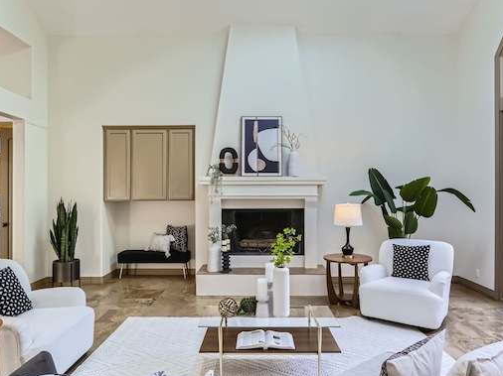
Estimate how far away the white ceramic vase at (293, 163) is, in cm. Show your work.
Edge pixels: (293, 150), (293, 176)
True size ≈ 39.6 cm
Size in the image = 176 - 150 = 26 px
Focal length ≈ 370 px
Distance from the camera = focal length * true size / size in the image = 370 * 39.6 / 26 = 563.5 cm
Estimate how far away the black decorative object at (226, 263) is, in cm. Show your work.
Edge pixels: (226, 251), (226, 273)
True size ≈ 31.8 cm
Size in the image = 273 - 251 = 22 px
Distance from the camera = focal length * true size / size in the image = 370 * 31.8 / 22 = 534.8 cm
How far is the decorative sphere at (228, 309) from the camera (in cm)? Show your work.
Edge pixels: (226, 297), (226, 318)
True size ≈ 17.1 cm
Size in the image = 318 - 297 = 21 px
Distance from the camera = focal length * true size / size in the image = 370 * 17.1 / 21 = 301.3 cm
